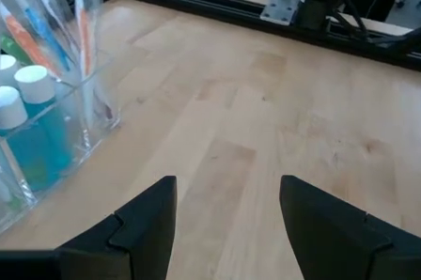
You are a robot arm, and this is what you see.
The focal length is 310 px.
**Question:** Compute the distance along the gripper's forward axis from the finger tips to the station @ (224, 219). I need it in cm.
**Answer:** 11.8

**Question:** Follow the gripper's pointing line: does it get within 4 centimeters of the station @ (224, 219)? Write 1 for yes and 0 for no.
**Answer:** 0

